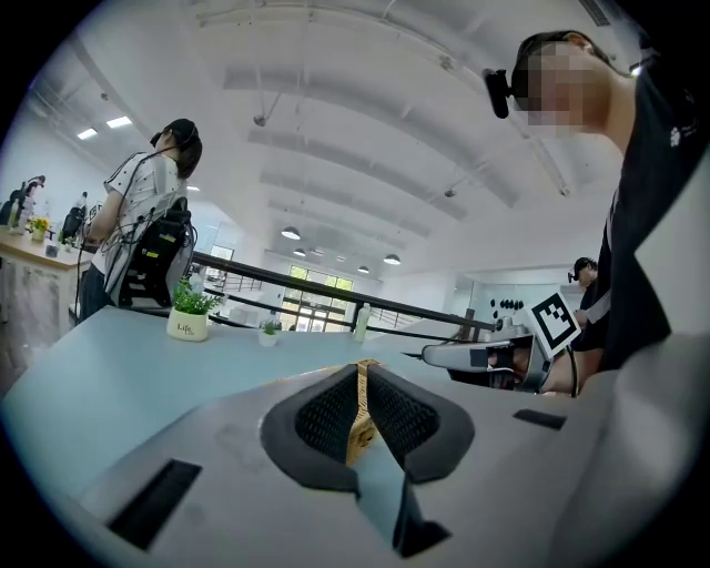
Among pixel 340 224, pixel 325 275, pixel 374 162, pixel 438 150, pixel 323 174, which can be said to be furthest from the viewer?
pixel 325 275

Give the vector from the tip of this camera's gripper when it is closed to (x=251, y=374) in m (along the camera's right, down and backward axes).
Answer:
(-0.253, 0.159, -0.212)

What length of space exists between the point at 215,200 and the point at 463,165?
500.9cm

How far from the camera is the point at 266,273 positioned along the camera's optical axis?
103.4cm

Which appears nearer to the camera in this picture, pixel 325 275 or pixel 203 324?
pixel 203 324

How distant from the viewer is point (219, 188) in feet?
9.55

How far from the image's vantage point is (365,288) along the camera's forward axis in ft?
22.13

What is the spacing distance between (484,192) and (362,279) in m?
5.09

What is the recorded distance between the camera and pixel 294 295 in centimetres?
721.0

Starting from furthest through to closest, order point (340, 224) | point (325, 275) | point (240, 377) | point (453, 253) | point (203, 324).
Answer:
point (325, 275), point (340, 224), point (453, 253), point (203, 324), point (240, 377)

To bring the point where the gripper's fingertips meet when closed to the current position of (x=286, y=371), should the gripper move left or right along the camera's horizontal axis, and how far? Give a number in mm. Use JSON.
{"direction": "left", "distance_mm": 193}

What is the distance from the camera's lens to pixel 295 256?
6.38 meters

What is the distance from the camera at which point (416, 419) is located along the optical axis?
6.4 cm

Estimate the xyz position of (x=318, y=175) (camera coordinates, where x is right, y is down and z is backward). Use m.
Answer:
(-0.954, -2.627, -3.682)

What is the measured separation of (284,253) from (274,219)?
4.558ft

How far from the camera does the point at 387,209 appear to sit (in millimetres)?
4539

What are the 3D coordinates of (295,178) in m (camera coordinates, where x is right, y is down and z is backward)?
(-1.604, -2.704, -3.801)

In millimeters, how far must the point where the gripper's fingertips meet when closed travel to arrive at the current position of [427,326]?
3275

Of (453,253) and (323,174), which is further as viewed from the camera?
(453,253)

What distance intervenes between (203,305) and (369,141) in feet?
11.23

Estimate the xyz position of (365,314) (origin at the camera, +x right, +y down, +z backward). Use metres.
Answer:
(0.041, 0.172, -0.891)

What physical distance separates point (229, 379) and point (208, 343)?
18.5 cm

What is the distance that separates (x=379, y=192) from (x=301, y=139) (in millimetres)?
2179

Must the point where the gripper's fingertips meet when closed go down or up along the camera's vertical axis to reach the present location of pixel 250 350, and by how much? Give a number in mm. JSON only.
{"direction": "down", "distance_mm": 148}

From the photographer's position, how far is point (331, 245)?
637.9 cm

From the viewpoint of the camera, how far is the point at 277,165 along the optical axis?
3371mm
